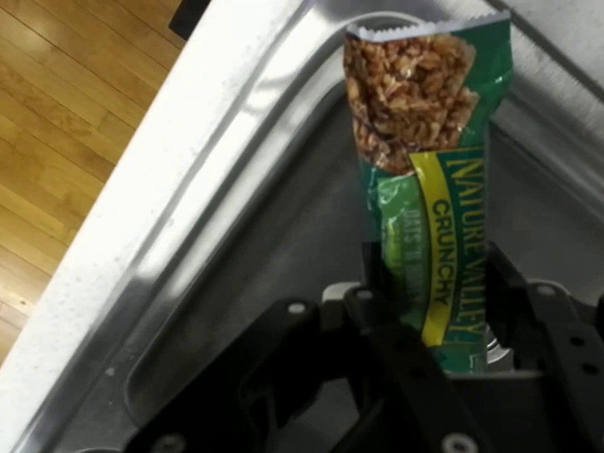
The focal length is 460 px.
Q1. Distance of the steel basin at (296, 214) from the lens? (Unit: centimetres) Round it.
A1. 35 centimetres

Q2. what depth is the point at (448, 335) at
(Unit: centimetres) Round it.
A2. 15 centimetres

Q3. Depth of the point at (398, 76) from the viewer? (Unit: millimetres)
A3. 123 millimetres

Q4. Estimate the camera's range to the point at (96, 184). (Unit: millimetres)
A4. 1305 millimetres

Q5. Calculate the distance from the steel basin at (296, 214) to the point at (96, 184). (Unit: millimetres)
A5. 1110 millimetres

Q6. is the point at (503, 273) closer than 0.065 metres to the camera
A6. no

